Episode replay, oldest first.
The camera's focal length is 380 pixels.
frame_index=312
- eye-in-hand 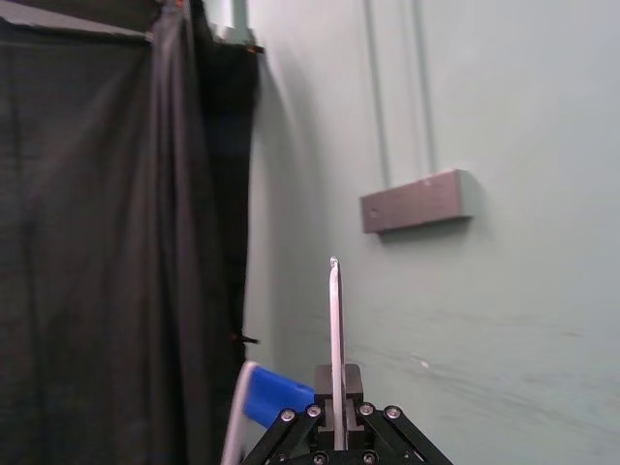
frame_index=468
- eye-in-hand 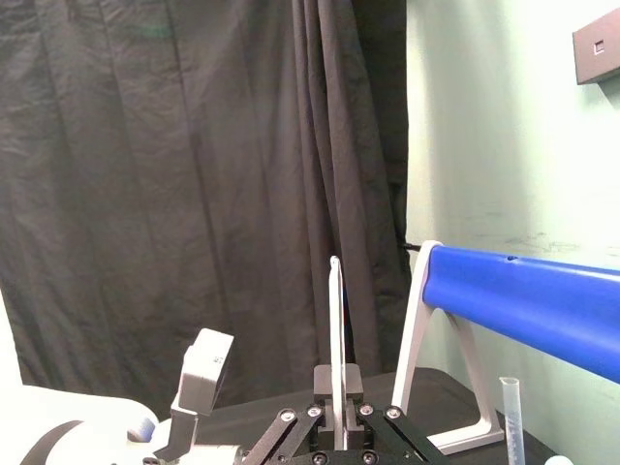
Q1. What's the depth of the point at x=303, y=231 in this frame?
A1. 42.2 inches

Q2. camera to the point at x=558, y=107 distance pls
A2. 27.9 inches

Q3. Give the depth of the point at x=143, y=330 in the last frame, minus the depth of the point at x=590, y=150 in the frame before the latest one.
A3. 24.2 inches

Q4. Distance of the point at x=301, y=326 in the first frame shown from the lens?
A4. 47.0 inches

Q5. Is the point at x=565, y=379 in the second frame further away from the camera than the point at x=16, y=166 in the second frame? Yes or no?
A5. no

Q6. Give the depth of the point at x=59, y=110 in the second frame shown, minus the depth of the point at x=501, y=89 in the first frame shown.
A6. 18.7 inches

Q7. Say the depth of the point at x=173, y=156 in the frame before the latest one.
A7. 40.7 inches

